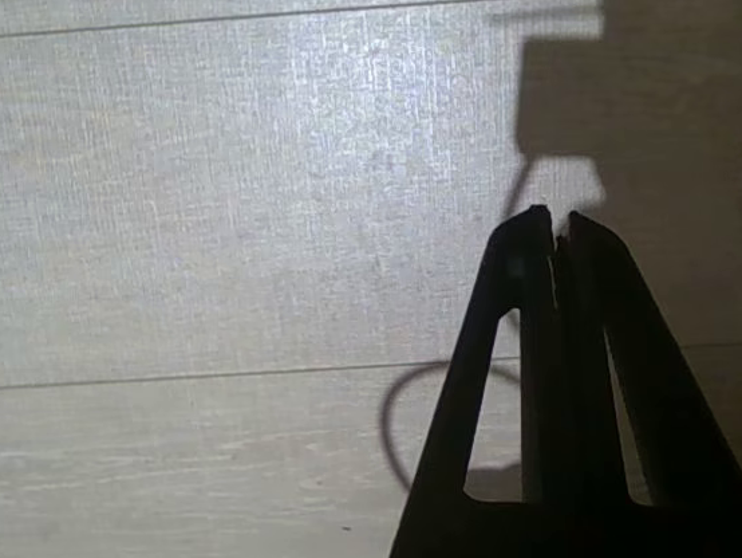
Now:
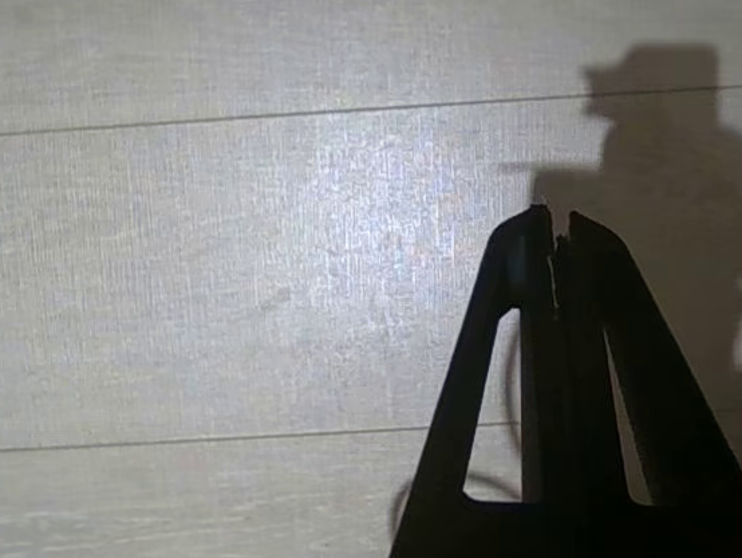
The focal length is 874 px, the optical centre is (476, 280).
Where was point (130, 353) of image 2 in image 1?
[96, 286]
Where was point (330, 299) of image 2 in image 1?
[313, 226]
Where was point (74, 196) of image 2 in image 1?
[18, 113]
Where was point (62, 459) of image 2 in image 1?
[32, 398]
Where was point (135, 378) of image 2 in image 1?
[104, 313]
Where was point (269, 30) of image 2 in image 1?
out of view
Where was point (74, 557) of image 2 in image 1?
[55, 496]
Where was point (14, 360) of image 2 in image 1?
out of view
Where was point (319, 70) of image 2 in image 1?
out of view
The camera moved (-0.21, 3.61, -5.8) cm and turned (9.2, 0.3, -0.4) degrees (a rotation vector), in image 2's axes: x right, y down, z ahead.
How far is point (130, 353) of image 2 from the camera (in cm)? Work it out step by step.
Match in image 1: (96, 286)
Lens distortion: small
Without the rotation = (96, 286) rotated by (-9.2, -0.3, 0.4) degrees = (85, 425)
Parallax in y = 425 - 353 = 72 px
Pixels from centre = 425 - 280 = 145 px
Depth = (focal length * move down - pixels from centre * move ahead) / parallax = (874 * 3.61 - 145 * (-5.8)) / 72 = (3155.14 - (-841)) / 72 = 3996.14 / 72 = 55.5 cm
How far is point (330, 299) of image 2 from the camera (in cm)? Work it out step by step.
Match in image 1: (313, 226)
Lens distortion: small
Without the rotation = (313, 226) rotated by (-9.2, -0.3, 0.4) degrees = (308, 366)
Parallax in y = 366 - 299 = 67 px
Pixels from centre = 366 - 280 = 86 px
Depth = (focal length * move down - pixels from centre * move ahead) / parallax = (874 * 3.61 - 86 * (-5.8)) / 67 = (3155.14 - (-498.8)) / 67 = 3653.94 / 67 = 54.5 cm
